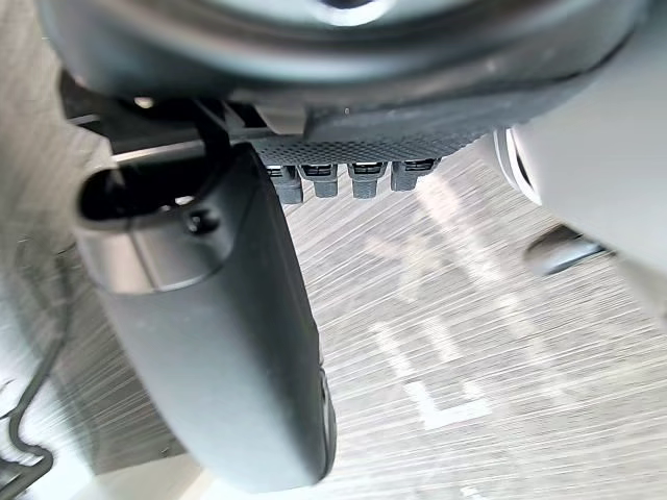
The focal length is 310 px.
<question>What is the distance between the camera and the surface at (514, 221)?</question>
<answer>575 millimeters.</answer>
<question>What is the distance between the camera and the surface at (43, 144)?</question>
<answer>988 millimeters.</answer>
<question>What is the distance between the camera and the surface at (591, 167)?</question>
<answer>152 millimeters.</answer>
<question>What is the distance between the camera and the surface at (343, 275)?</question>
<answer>737 millimeters.</answer>
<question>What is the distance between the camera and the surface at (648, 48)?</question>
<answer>111 millimeters.</answer>
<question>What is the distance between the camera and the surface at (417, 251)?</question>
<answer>657 millimeters.</answer>
